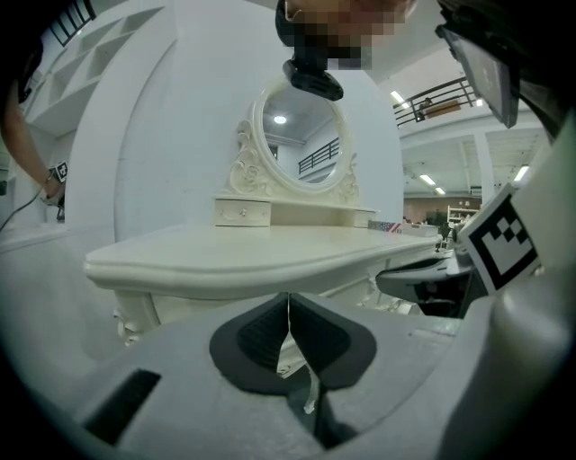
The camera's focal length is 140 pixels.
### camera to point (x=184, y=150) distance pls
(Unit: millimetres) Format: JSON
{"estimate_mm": 398}

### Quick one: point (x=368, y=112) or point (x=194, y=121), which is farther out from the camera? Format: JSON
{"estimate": "point (x=368, y=112)"}

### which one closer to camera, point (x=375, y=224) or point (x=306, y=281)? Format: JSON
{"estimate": "point (x=306, y=281)"}

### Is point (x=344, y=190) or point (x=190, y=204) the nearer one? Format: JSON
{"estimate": "point (x=190, y=204)"}

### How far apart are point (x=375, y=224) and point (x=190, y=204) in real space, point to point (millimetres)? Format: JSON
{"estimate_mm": 733}

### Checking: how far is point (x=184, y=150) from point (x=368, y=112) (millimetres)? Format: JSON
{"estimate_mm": 1186}

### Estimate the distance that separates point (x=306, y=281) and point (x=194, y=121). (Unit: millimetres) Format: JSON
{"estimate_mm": 663}

